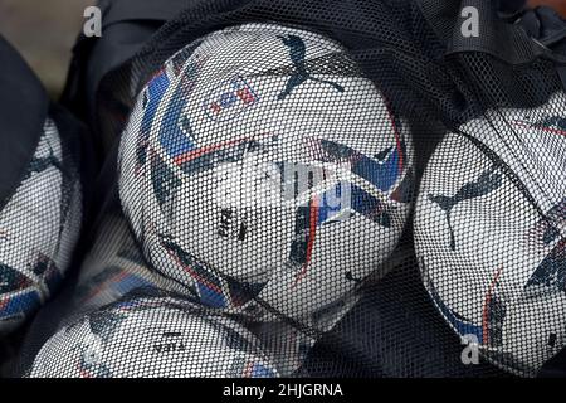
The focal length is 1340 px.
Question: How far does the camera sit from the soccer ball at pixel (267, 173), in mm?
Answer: 975

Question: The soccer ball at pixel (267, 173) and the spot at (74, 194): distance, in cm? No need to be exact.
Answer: 22

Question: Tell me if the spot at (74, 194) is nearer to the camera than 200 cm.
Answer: Yes

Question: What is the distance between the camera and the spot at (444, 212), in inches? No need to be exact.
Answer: 39

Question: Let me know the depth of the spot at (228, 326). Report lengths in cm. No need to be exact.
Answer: 102

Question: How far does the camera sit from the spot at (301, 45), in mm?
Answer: 1022

